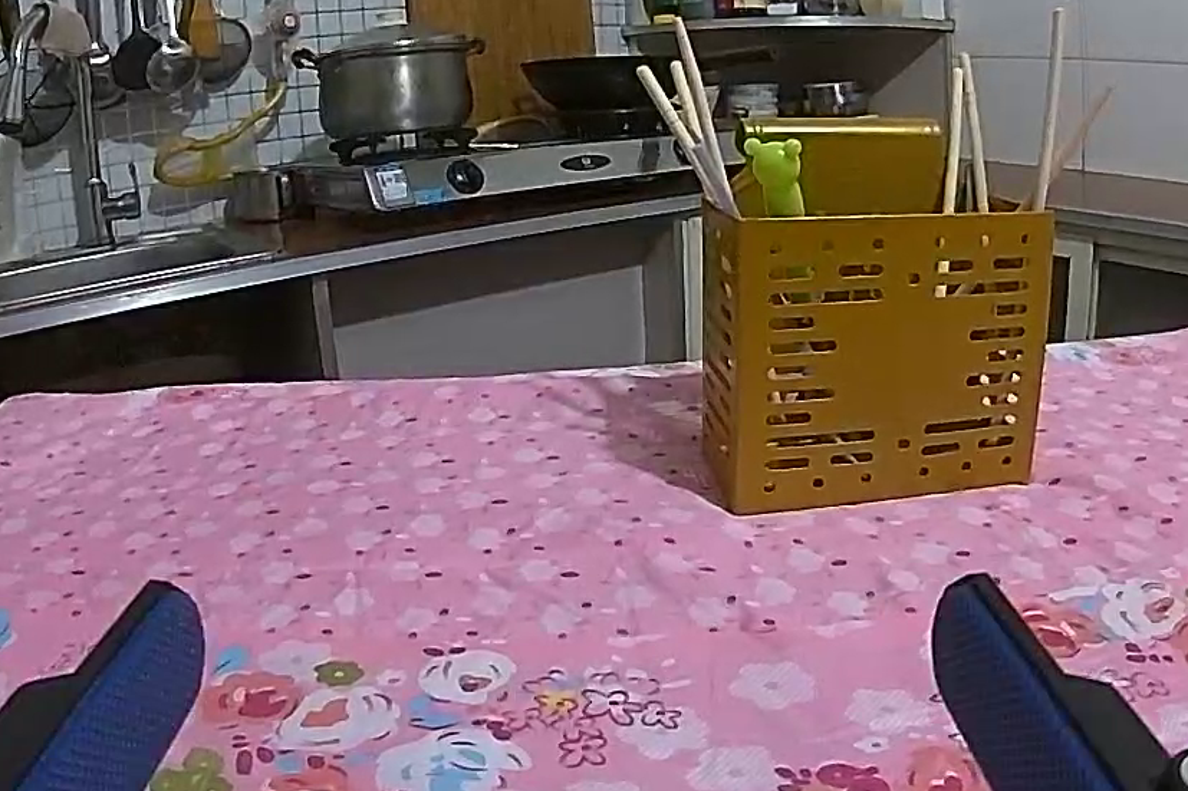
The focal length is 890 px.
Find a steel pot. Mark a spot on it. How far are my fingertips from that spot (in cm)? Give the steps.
Where the fingertips would meet: pixel (560, 572), depth ~ 13.1 cm
Steel pot: pixel (391, 83), depth ~ 127.3 cm
Ahead = object depth - fingertip depth = 127.3 - 13.1 = 114.2 cm
Right of the fingertips ~ -25.3 cm
Down from the fingertips ~ -41.8 cm
Straight-line distance = sqrt(ahead**2 + right**2 + down**2) = sqrt(114.2**2 + (-25.3)**2 + (-41.8)**2) = 124.2 cm
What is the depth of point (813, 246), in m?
0.347
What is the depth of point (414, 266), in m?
1.203
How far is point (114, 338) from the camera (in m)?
1.011
